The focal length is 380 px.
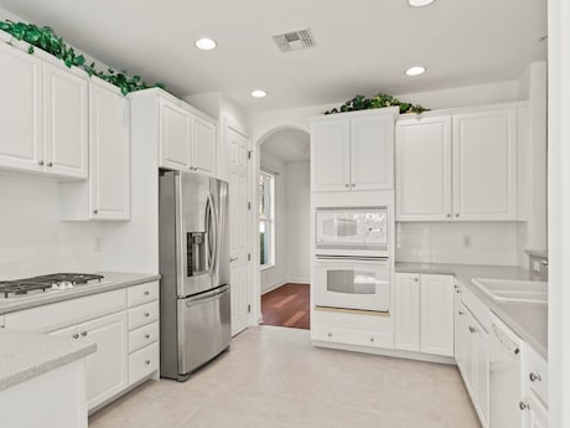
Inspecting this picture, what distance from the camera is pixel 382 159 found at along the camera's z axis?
3654 millimetres

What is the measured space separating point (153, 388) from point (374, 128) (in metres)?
2.96

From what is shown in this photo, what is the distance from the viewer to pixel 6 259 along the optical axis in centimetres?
230

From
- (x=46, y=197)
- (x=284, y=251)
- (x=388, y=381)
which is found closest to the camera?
(x=46, y=197)

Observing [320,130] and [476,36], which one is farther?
[320,130]

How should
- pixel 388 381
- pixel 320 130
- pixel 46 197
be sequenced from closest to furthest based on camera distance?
pixel 46 197
pixel 388 381
pixel 320 130

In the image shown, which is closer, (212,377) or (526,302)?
(526,302)

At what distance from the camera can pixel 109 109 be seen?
2.81 m

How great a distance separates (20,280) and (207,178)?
162 cm

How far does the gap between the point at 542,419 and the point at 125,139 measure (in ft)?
9.83

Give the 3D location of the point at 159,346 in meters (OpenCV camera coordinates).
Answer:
(-1.02, 1.07, 2.94)

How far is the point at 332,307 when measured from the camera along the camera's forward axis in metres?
3.72

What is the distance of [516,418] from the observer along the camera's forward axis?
4.98ft

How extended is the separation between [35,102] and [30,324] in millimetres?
1304

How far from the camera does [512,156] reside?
3539 mm

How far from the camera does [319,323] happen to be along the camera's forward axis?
12.3 feet

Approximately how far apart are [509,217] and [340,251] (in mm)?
1499

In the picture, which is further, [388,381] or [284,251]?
[284,251]

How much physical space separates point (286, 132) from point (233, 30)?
114 inches

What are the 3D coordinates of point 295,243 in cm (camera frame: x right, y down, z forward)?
(19, 63, 802)

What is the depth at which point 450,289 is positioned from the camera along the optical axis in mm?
3375

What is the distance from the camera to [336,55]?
3.16m

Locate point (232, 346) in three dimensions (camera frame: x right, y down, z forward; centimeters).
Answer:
(-55, 135, 379)
